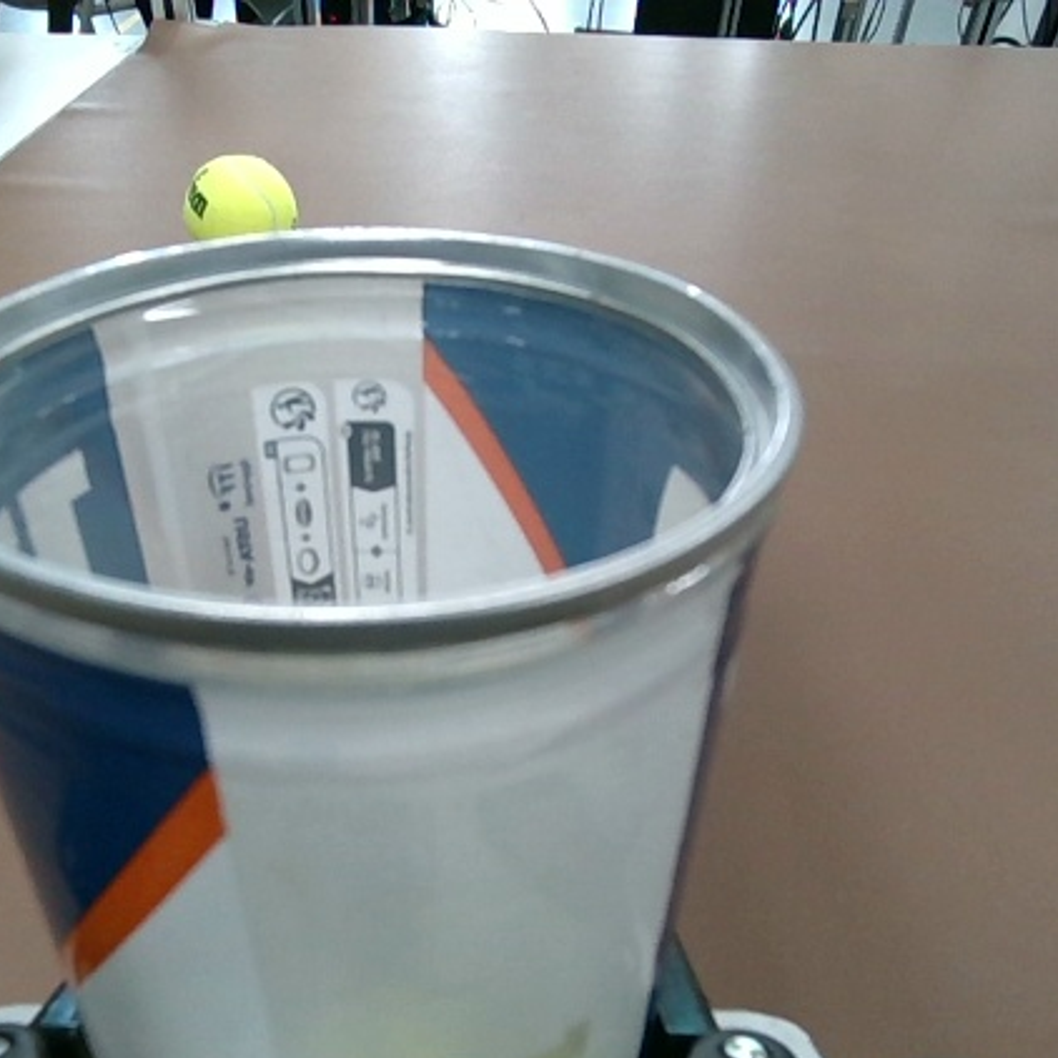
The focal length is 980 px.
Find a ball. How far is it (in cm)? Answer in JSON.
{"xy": [236, 194], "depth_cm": 54.6}
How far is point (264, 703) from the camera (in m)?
0.079
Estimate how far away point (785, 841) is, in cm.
29.4
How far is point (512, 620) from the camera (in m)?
0.079
